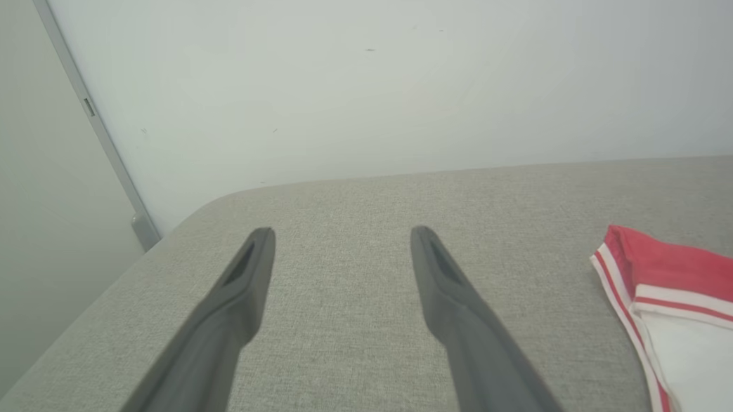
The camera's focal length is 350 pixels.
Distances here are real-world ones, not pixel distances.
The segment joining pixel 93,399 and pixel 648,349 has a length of 38 cm.
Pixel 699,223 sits 30 cm from the camera.
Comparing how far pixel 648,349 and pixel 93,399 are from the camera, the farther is pixel 93,399.
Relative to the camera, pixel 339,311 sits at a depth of 27 cm.
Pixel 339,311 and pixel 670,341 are 22 cm apart.
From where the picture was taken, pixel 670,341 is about 21 cm away.
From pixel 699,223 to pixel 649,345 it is 16 cm.
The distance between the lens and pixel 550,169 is 44 cm.
